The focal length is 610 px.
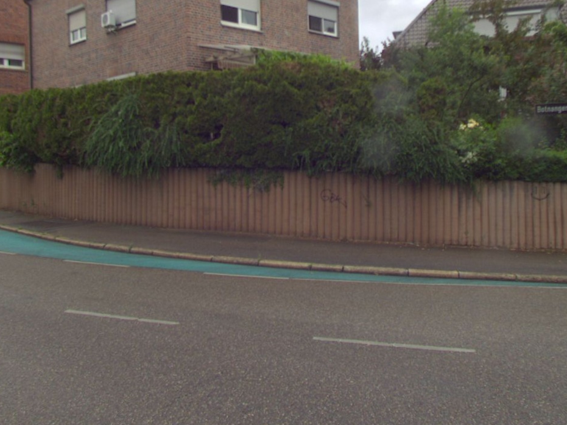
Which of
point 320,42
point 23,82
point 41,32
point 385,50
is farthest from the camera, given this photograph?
point 23,82

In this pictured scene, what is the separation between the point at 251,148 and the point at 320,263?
14.2 ft

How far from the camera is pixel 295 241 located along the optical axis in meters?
14.3

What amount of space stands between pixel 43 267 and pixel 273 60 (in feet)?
23.3

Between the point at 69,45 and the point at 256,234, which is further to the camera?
the point at 69,45

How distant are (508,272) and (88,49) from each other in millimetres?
16853

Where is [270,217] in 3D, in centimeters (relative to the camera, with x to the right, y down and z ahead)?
(-32, 11, 1500)

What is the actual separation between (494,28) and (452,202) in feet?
42.6

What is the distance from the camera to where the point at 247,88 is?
1427 cm

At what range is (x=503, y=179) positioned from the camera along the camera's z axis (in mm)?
14369

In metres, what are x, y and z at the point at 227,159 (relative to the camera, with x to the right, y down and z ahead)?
(-1.40, -1.26, 14.91)

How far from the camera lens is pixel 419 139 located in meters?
13.8

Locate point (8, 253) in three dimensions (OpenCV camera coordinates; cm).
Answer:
(-562, 82, 1237)

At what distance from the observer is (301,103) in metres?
14.0

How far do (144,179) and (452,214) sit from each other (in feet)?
26.1

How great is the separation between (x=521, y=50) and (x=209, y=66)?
13269mm

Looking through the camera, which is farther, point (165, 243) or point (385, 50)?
point (385, 50)

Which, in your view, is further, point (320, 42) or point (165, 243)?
point (320, 42)

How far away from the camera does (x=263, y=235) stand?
1499 centimetres

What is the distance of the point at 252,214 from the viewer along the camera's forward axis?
49.7ft

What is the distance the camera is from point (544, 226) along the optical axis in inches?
567

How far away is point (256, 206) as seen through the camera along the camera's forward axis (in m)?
15.1

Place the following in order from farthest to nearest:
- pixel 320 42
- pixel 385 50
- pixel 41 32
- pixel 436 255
pixel 385 50
pixel 41 32
pixel 320 42
pixel 436 255
